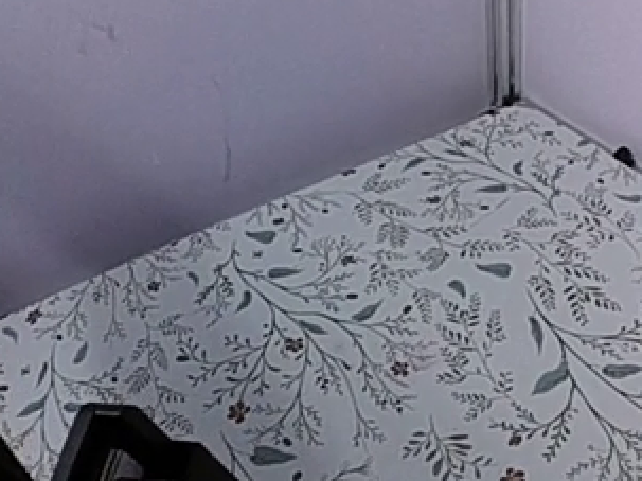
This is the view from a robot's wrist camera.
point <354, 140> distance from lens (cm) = 83
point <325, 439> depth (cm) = 50
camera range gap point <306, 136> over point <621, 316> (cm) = 26
